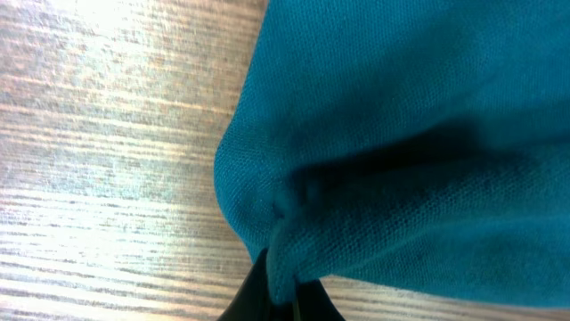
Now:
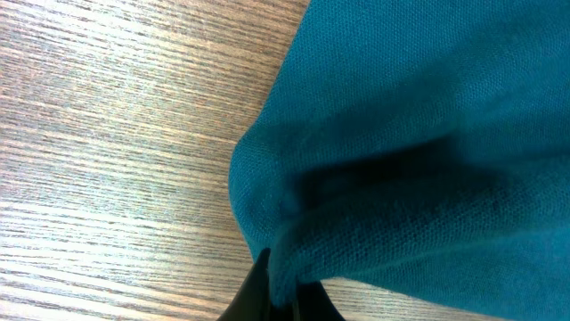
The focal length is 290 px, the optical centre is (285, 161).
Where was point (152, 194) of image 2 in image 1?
[148, 173]
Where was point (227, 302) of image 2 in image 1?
[233, 288]
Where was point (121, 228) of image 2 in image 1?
[122, 212]
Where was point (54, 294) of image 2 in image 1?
[56, 283]
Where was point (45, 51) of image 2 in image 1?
out of view
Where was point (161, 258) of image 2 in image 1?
[163, 241]
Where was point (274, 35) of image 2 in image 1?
out of view
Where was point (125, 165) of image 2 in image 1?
[117, 144]
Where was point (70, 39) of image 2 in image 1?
out of view
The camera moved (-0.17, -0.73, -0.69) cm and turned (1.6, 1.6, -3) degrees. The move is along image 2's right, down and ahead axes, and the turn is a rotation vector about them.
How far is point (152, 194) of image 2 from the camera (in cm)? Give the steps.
In image 1: (148, 173)
Lens distortion: small
With the camera's turn undone = (148, 173) rotated by (-1.6, -1.6, 3) degrees = (137, 174)
Parallax in y = 174 - 194 = -20 px
Pixels from centre = 174 - 161 = 13 px
Depth = (focal length × move down - pixels from centre × move ahead) / parallax = (290 × (-0.73) - 13 × (-0.69)) / (-20) = (-211.7 - (-8.97)) / (-20) = -202.73 / (-20) = 10.1 cm
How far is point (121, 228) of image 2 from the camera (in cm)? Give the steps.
In image 1: (122, 212)
Lens distortion: small
With the camera's turn undone = (122, 212) rotated by (-1.6, -1.6, 3) degrees = (108, 212)
Parallax in y = 212 - 228 = -16 px
Pixels from centre = 212 - 161 = 51 px
Depth = (focal length × move down - pixels from centre × move ahead) / parallax = (290 × (-0.73) - 51 × (-0.69)) / (-16) = (-211.7 - (-35.19)) / (-16) = -176.51 / (-16) = 11.0 cm
